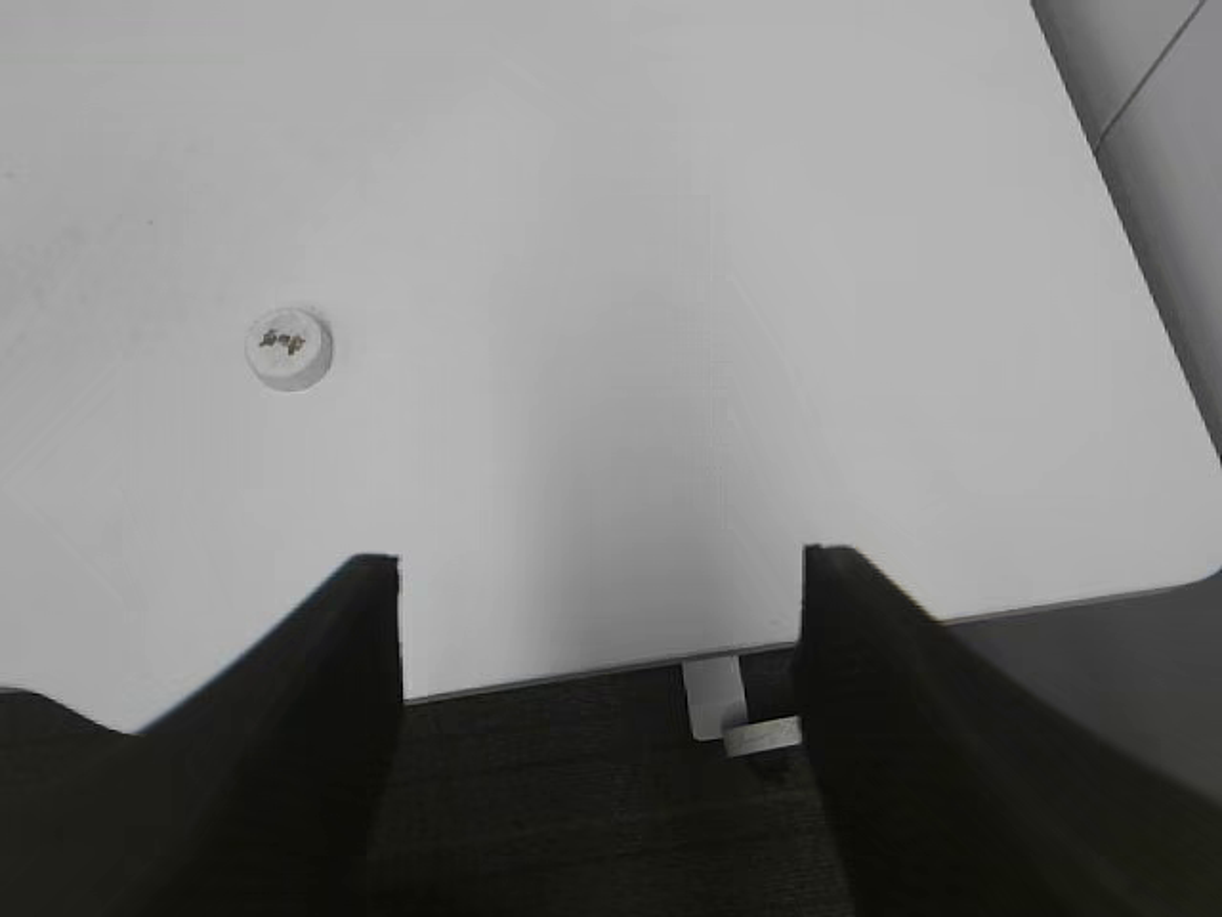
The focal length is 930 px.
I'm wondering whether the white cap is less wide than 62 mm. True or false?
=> True
